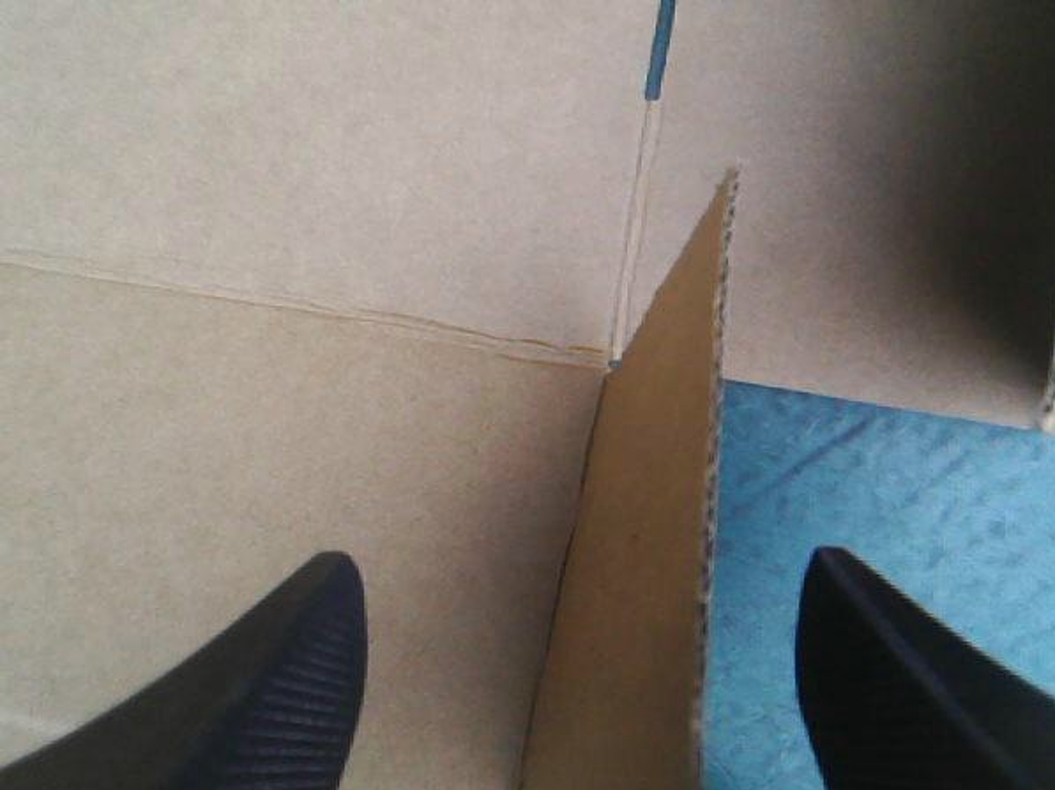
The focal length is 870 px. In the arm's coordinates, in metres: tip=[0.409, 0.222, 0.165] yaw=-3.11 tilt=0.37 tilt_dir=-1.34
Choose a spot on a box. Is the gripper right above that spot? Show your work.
Box: at (331, 255)
Spot straight below the gripper: (592, 525)
Gap right in the picture ≈ -0.066 m
Gap up in the picture ≈ 0.062 m
Picture right, in the arm's axes = (cos(yaw), sin(yaw)) = (cos(-3.11), sin(-3.11)) = (-1.000, -0.032)
Picture up, in the arm's axes = (-sin(yaw), cos(yaw)) = (0.032, -1.000)
Move = gap right × picture right + gap up × picture up = -0.066 × (-1.000, -0.032) + 0.062 × (0.032, -1.000) = (0.068, -0.060) m
Target = tip + move = (0.409, 0.222) + (0.068, -0.060) = (0.477, 0.162) m
Distance to move = √(0.068² + (-0.060)²) = 0.091 m
Lined up (within 0.02 m)? 0.091 ≥ 0.02, so no
